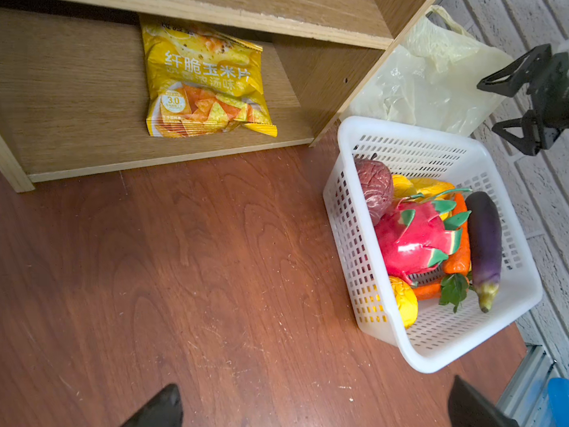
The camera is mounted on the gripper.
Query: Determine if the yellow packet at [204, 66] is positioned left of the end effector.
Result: Yes
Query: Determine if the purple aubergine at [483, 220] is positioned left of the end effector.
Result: No
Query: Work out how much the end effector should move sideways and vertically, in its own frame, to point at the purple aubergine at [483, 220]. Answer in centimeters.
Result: Move 27.2cm to the right and 8.1cm down.
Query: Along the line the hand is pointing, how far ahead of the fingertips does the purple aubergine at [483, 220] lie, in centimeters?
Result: 33.7cm from the fingertips.
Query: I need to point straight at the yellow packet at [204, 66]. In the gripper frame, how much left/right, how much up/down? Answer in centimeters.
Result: Shift 12.2cm to the left and 11.5cm up.
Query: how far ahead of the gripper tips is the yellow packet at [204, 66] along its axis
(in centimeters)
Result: About 29.5cm along the axis.
